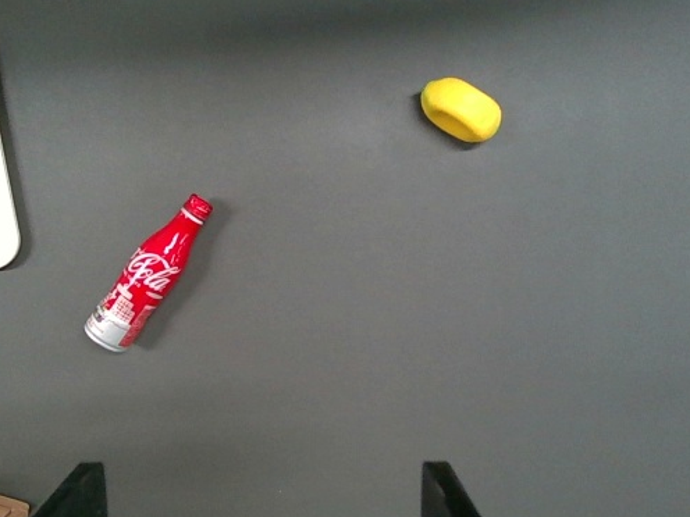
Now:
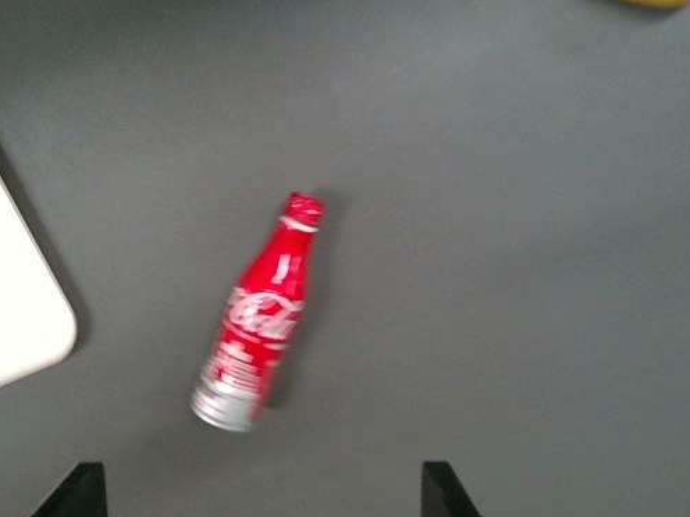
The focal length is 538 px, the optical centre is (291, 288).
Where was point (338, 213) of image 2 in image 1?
[224, 219]
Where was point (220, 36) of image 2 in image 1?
[175, 80]
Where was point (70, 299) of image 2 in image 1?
[20, 227]
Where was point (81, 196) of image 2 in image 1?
[51, 158]
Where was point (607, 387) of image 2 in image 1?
[385, 393]
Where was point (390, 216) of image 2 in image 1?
[259, 229]
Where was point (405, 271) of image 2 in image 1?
[261, 271]
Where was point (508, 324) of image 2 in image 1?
[324, 328]
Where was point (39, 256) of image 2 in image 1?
[9, 191]
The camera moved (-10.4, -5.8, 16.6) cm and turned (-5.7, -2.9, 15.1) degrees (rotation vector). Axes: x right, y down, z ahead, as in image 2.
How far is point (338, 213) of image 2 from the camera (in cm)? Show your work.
In image 1: (224, 219)
Lens distortion: small
Without the rotation = (224, 219) rotated by (5.7, 2.9, -15.1) degrees = (228, 182)
Parallax in x = 228 - 338 = -110 px
Pixels from centre = 228 - 291 = -63 px
Depth = (focal length * move right - pixels from centre * move ahead) / parallax = (538 * (-10.4) - (-63) * 16.6) / (-110) = (-5595.2 - (-1045.8)) / (-110) = -4549.4 / (-110) = 41.4 cm
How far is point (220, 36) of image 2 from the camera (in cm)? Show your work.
In image 1: (175, 80)
Lens distortion: small
Without the rotation = (175, 80) rotated by (5.7, 2.9, -15.1) degrees = (140, 55)
Parallax in x = 140 - 220 = -80 px
Pixels from centre = 140 - 291 = -151 px
Depth = (focal length * move right - pixels from centre * move ahead) / parallax = (538 * (-10.4) - (-151) * 16.6) / (-80) = (-5595.2 - (-2506.6)) / (-80) = -3088.6 / (-80) = 38.6 cm
